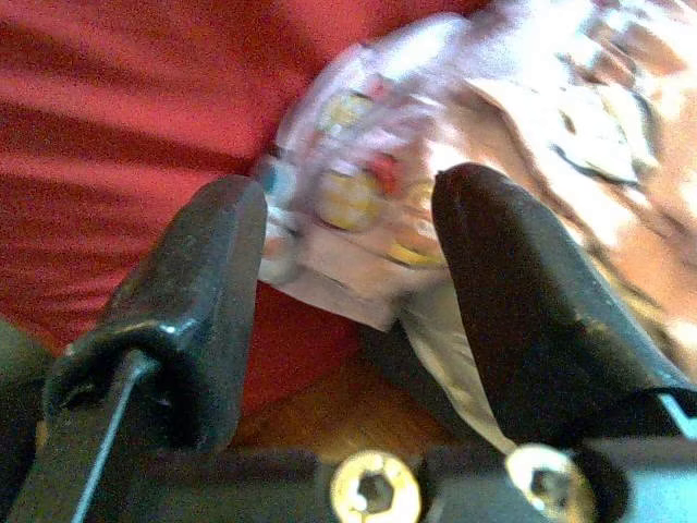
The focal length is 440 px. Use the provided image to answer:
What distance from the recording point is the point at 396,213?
0.382 meters

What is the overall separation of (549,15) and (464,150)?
9.40 inches

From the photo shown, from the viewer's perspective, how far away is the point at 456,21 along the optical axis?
533 mm

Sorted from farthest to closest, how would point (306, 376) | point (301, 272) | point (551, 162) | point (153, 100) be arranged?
1. point (306, 376)
2. point (301, 272)
3. point (551, 162)
4. point (153, 100)

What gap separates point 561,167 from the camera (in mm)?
381

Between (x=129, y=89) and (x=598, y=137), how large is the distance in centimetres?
39.4

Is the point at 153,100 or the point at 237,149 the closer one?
the point at 153,100

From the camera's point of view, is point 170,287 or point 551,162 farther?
point 551,162

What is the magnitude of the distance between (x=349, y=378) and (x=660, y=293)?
22.33 inches

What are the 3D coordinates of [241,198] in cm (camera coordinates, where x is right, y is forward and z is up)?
(-1.9, 8.0, 1.1)

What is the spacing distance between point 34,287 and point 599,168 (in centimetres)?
50.1

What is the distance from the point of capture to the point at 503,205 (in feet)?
0.240

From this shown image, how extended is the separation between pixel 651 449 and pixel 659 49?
24.70 inches

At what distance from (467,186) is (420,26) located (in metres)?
0.500

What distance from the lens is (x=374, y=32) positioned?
0.468 metres

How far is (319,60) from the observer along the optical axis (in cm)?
42.6

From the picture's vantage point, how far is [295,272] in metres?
0.462

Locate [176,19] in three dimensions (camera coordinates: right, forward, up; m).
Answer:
(-0.101, 0.261, 0.145)

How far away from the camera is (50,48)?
22.5cm

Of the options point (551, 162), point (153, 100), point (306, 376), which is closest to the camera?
point (153, 100)

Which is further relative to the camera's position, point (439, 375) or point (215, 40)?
point (439, 375)

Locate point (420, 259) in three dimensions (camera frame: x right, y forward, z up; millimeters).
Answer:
(65, 367, -2)

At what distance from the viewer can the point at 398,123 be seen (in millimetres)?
419
